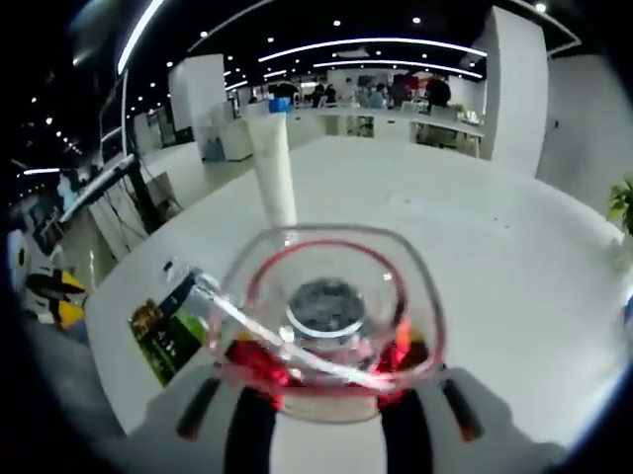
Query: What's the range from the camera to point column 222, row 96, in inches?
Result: The camera is 132.1 in from point column 222, row 96.
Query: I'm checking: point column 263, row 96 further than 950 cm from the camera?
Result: Nope.
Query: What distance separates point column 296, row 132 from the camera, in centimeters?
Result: Roughly 251.4 cm.
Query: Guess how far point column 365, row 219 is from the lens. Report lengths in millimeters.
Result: Close to 349 mm.
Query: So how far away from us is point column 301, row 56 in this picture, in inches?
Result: That's 156.3 in.
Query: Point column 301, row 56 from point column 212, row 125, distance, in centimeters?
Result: The distance is about 308.6 cm.
